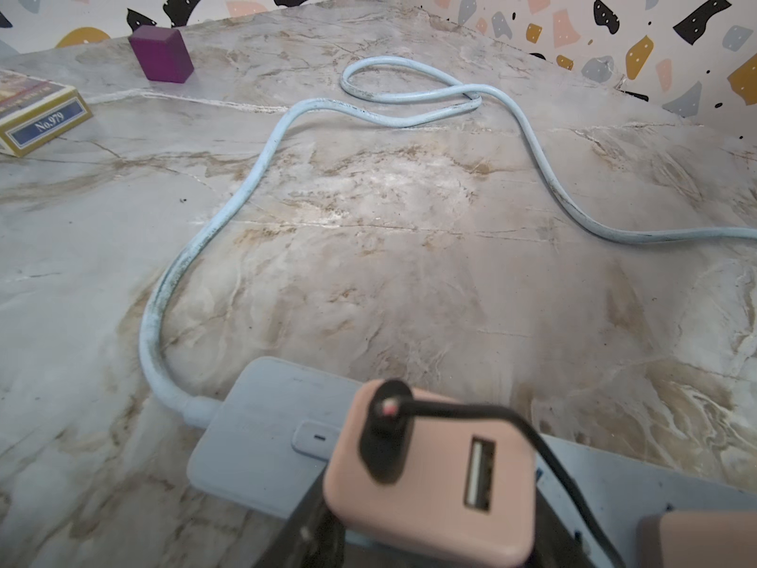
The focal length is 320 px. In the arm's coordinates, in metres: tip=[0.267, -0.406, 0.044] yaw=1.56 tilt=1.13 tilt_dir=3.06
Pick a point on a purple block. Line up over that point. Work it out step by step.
Purple block: pixel (159, 54)
Going straight down, the gripper lands at: (412, 494)
Error right in the image ≈ -0.216 m
Error up in the image ≈ 0.289 m
Image right, in the arm's axes = (cos(yaw), sin(yaw)) = (cos(1.56), sin(1.56)) = (0.011, 1.000)
Image up, in the arm's axes = (-sin(yaw), cos(yaw)) = (-1.000, 0.011)
Move = error right * image right + error up * image up = -0.216 * (0.011, 1.000) + 0.289 * (-1.000, 0.011) = (-0.291, -0.213) m
Goal = tip + move = (0.267, -0.406) + (-0.291, -0.213) = (-0.024, -0.619) m
Length of the move = sqrt((-0.291)^2 + (-0.213)^2) = 0.361 m
Lined up already (within 0.02 m)? 0.361 >= 0.02, so no
